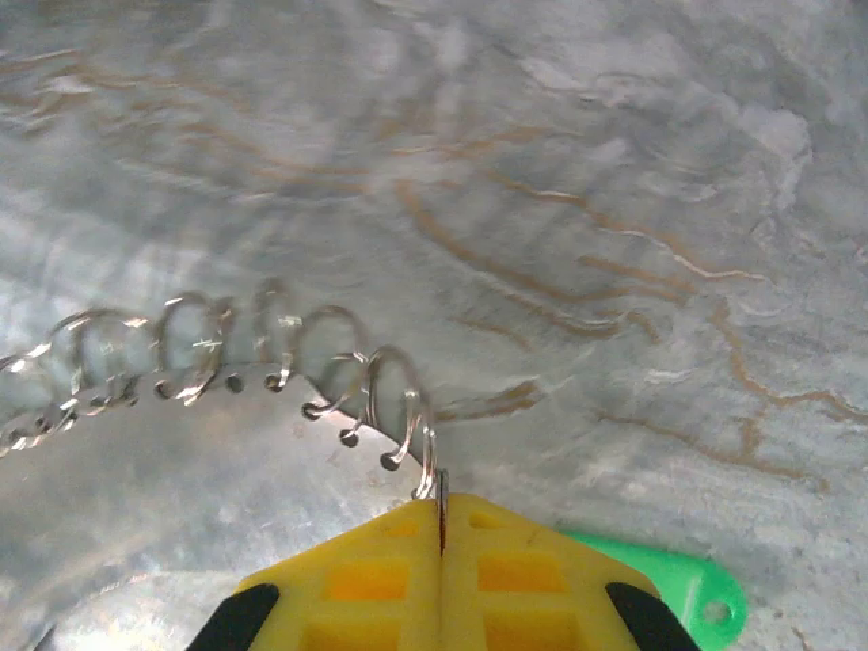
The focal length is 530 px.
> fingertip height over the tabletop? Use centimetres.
The drop is 2.6 centimeters.
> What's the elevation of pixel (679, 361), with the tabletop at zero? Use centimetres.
Its height is 0.0 centimeters.
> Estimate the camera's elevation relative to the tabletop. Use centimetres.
The camera is at 10.8 centimeters.
